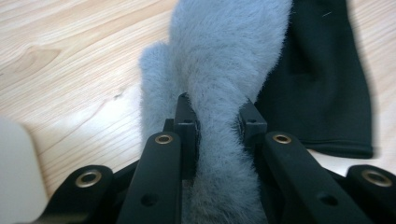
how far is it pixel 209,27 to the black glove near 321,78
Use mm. The 3D distance between pixel 209,27 and the black glove near 321,78 comes to 90 mm.
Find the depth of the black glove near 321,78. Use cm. The black glove near 321,78 has a depth from the camera of 14.1 cm.
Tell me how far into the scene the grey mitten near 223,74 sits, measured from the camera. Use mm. Along the camera's viewing axis, the grey mitten near 223,74 is 99 mm out.
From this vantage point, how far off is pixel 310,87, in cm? Looking through the camera, pixel 310,87 is about 13.8 cm away.
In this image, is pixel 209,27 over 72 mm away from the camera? yes
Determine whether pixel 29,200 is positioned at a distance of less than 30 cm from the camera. yes
